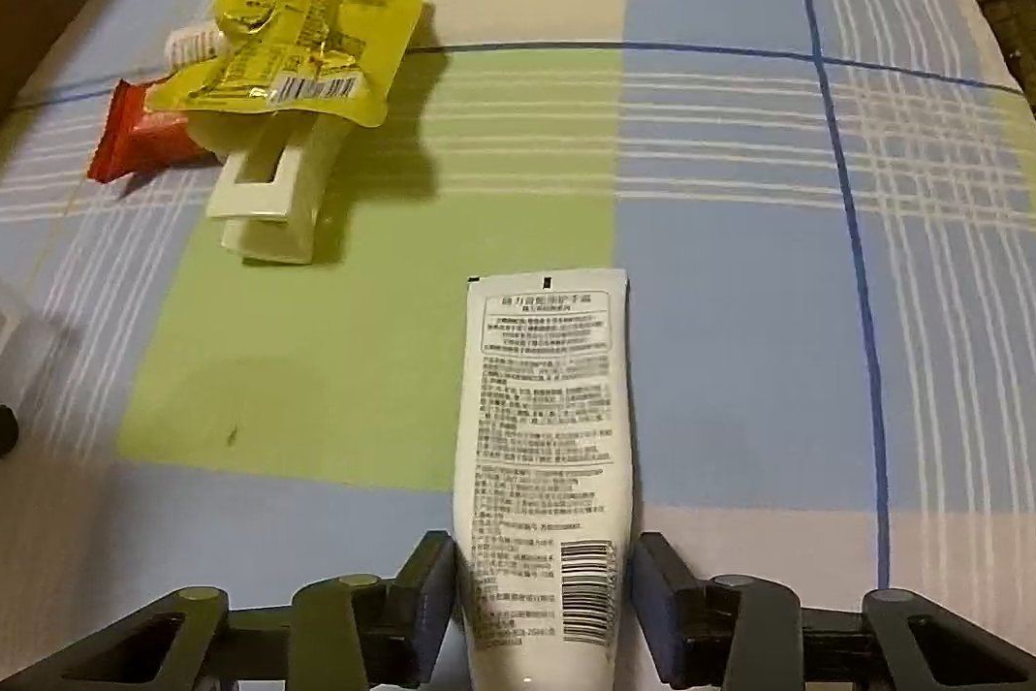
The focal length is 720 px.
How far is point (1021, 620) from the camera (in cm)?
15.1
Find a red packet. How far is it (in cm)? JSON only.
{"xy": [138, 141], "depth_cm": 23.4}
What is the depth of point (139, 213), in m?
0.240
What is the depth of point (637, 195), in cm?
22.0
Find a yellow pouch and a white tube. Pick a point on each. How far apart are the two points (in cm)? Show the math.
Yellow pouch: pixel (315, 22), depth ≈ 21.5 cm
White tube: pixel (542, 473), depth ≈ 15.8 cm
Offset in the image plane ≈ 16.0 cm
Depth offset = 21.5 - 15.8 = 5.7 cm
Straight-line distance = √(offset in the image plane² + depth offset²) = √(16.0² + 5.7²) = 17.0 cm
